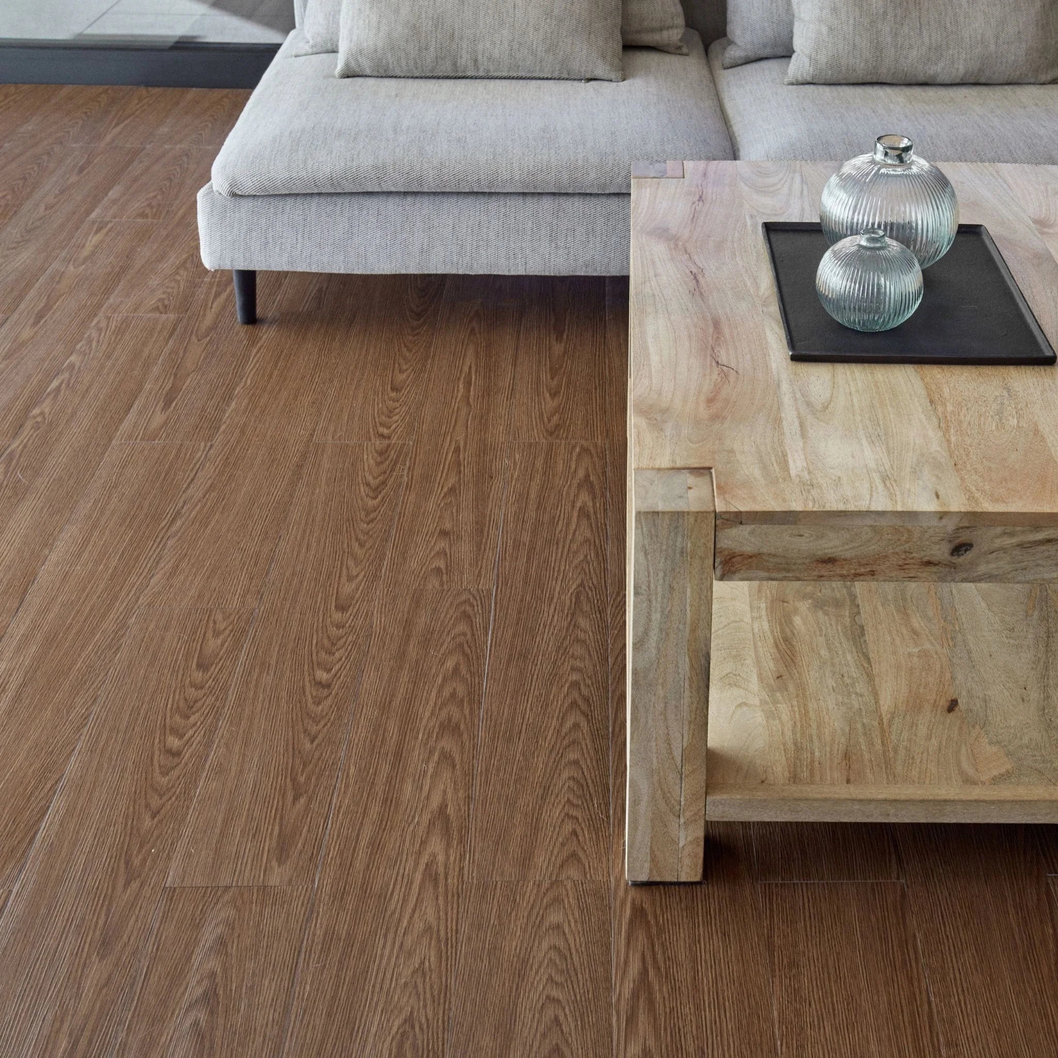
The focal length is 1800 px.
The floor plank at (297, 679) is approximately 0.16m in width.
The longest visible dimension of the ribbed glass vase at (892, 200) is 0.18m.
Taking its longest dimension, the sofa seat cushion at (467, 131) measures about 0.88m.
